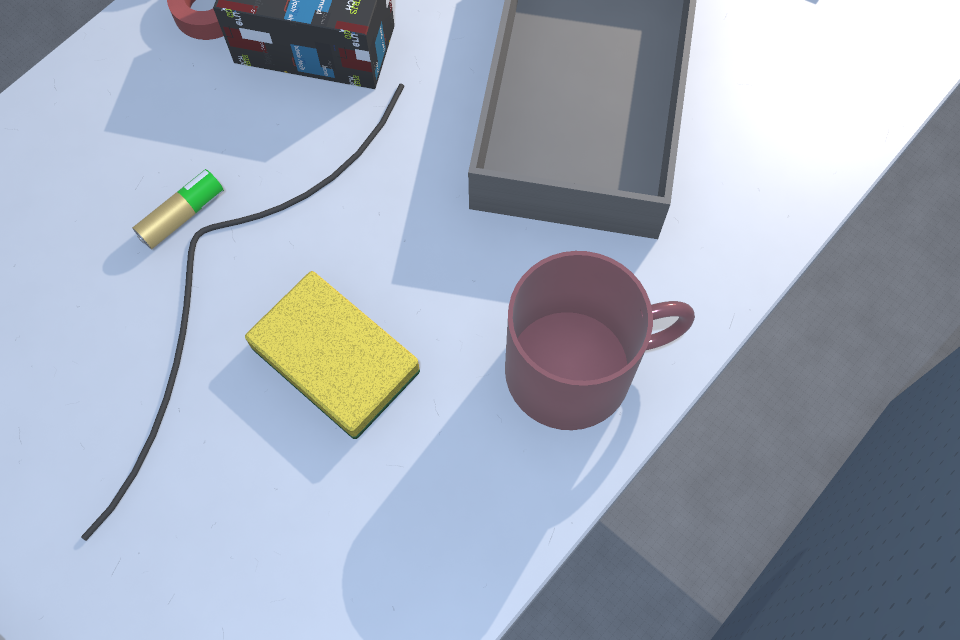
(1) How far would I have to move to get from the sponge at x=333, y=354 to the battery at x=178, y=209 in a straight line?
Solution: 16.8 cm
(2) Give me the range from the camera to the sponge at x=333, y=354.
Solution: 70.8 cm
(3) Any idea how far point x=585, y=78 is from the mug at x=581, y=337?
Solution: 22.1 cm
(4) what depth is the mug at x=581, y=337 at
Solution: 73.4 cm
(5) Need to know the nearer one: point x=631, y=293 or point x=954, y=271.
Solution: point x=631, y=293
